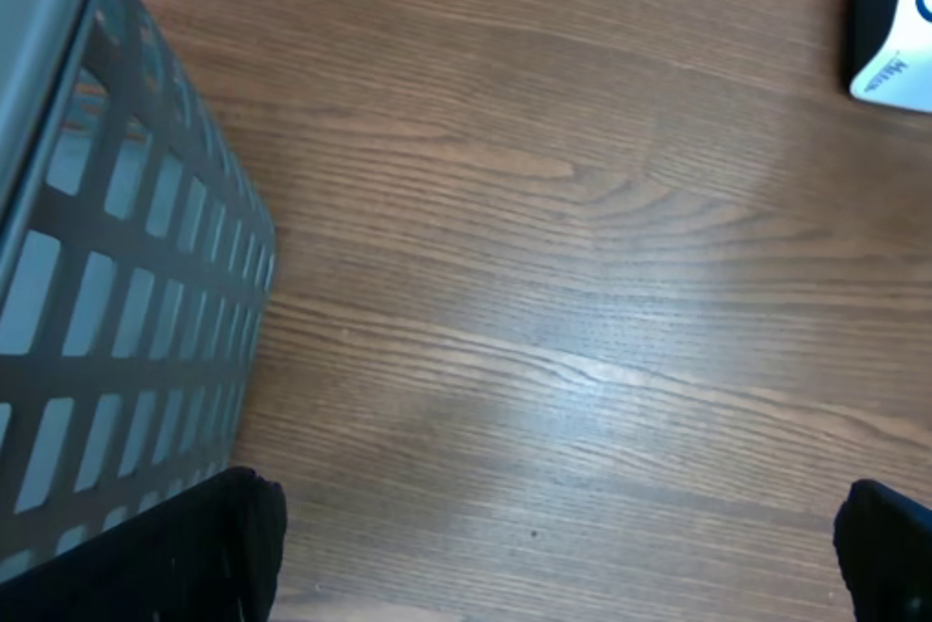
Project the fingertip-to-grey basket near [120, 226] vector onto the approach axis: how long is it?
[A] 30 millimeters
[B] 46 millimeters
[C] 73 millimeters
[D] 114 millimeters
[C] 73 millimeters
Camera view: the grey basket left or right of the gripper?
[A] right
[B] left
[B] left
To have my jaws aim straight at the grey basket, which way in my camera view: up or down?
[A] down
[B] up
[B] up
